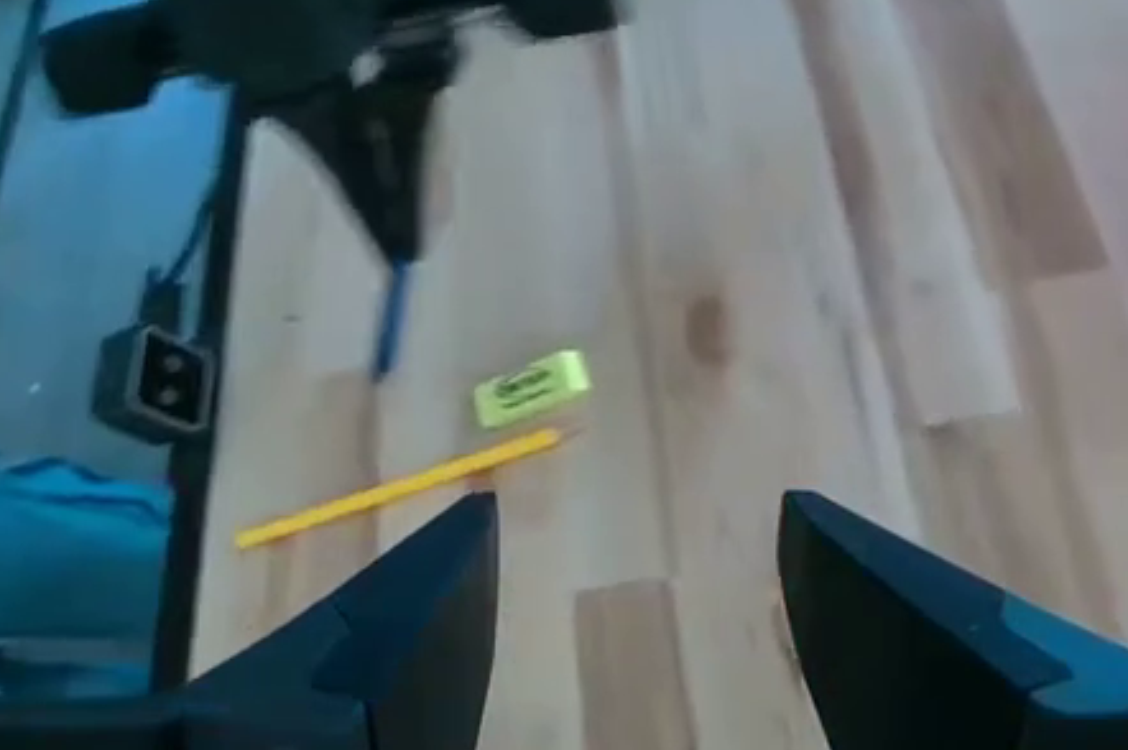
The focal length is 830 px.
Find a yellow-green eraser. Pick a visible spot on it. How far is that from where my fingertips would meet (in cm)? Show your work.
Where the fingertips would meet: pixel (653, 526), depth ≈ 10.9 cm
Yellow-green eraser: pixel (547, 383), depth ≈ 36.3 cm
Ahead = object depth - fingertip depth = 36.3 - 10.9 = 25.4 cm
Right of the fingertips ≈ -2.2 cm
Down from the fingertips ≈ -1.9 cm
Straight-line distance = sqrt(ahead^2 + right^2 + down^2) = sqrt(25.4^2 + (-2.2)^2 + (-1.9)^2) = 25.6 cm
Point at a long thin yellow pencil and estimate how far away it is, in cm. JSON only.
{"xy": [463, 468], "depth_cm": 35.8}
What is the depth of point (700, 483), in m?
0.328
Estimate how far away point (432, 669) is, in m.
0.071
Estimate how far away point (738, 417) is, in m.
0.334
